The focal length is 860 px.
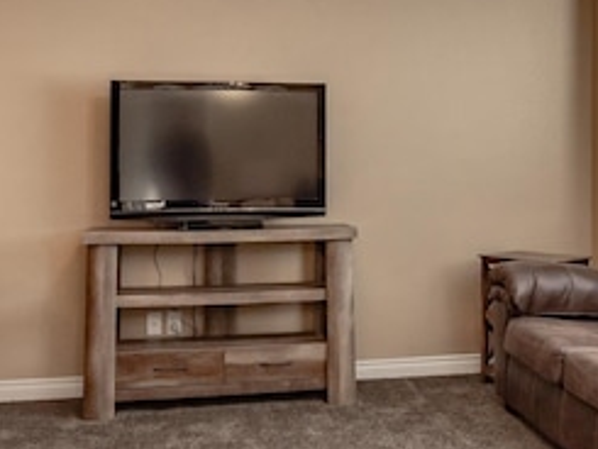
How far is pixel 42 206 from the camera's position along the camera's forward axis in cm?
471

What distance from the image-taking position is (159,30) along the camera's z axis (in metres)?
4.72

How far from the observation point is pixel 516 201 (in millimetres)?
5077

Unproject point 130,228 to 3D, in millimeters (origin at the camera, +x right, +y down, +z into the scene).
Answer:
(-872, 9, 4670)

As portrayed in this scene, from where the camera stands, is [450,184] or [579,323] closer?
[579,323]

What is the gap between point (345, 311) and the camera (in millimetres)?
4461

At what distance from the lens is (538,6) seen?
16.3ft

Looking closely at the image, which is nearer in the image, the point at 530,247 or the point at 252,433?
the point at 252,433

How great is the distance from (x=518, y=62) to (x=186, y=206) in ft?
6.96

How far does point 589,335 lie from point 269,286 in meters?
1.69

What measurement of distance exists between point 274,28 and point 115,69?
2.91 ft

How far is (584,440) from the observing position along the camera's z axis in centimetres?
336

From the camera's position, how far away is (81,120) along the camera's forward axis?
4.71 m

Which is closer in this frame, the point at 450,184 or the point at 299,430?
the point at 299,430

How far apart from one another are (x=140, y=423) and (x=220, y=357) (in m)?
0.48

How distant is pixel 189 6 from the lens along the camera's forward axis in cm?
473

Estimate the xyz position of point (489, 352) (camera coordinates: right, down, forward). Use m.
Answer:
(1.06, 0.71, 4.76)

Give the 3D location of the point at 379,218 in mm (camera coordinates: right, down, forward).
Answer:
(473, -40, 4961)

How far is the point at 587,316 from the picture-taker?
13.5 feet

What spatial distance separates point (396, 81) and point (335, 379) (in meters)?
1.71

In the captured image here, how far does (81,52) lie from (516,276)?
2.56 meters
